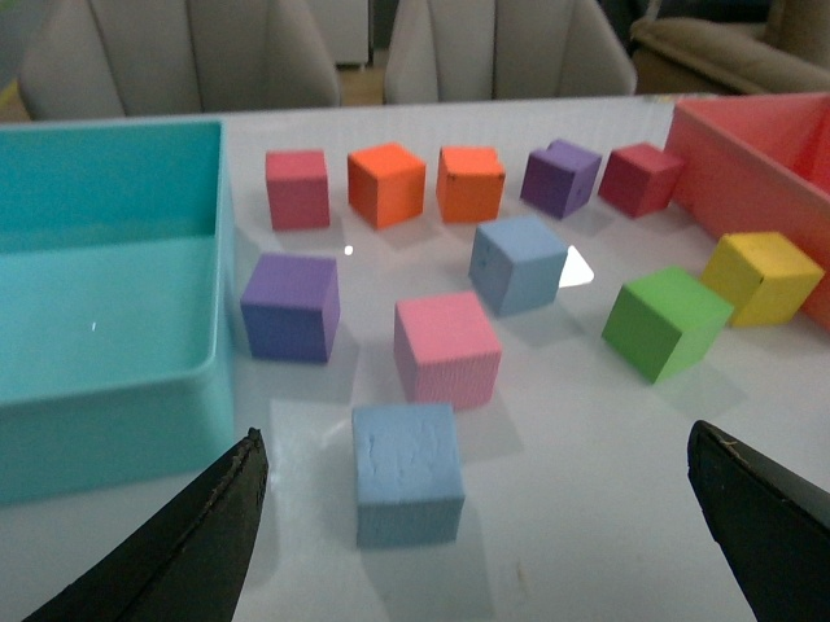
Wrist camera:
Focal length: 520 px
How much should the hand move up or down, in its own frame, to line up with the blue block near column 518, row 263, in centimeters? Move the gripper 9.9 centimeters down.
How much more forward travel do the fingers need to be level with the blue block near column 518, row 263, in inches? The blue block near column 518, row 263: 11.9 inches.
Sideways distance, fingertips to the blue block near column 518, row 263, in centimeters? Best guess: 7.4 centimeters right.
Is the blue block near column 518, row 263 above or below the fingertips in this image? In the image, the blue block near column 518, row 263 is above the fingertips.
